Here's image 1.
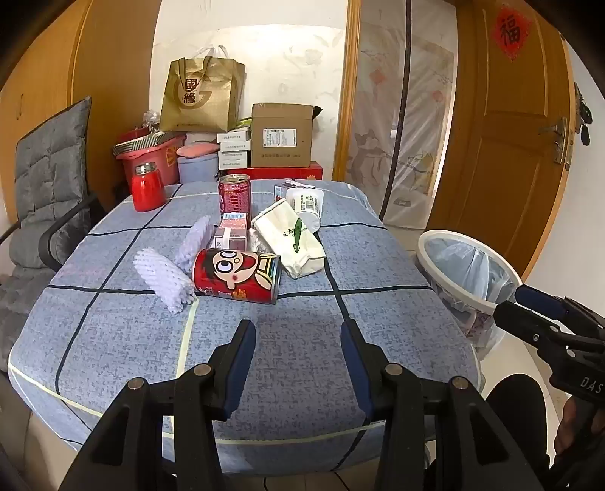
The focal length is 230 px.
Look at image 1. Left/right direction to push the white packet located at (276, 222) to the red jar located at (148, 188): left.
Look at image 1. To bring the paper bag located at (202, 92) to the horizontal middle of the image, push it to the right.
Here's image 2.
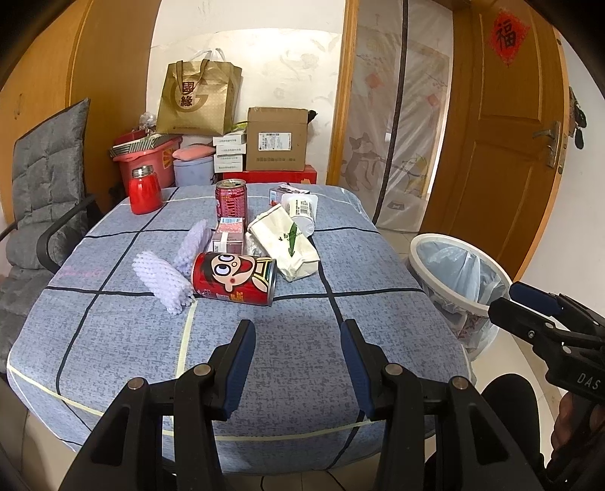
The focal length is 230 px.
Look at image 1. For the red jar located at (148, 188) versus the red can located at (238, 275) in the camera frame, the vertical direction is up.
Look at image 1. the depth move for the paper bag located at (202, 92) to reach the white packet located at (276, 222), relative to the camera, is closer
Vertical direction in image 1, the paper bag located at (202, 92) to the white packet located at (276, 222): down.
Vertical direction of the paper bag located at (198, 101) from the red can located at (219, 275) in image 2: up
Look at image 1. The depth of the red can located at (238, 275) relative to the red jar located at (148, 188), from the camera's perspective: closer.
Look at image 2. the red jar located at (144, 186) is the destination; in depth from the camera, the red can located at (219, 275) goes farther
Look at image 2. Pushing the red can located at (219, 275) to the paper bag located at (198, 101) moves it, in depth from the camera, farther
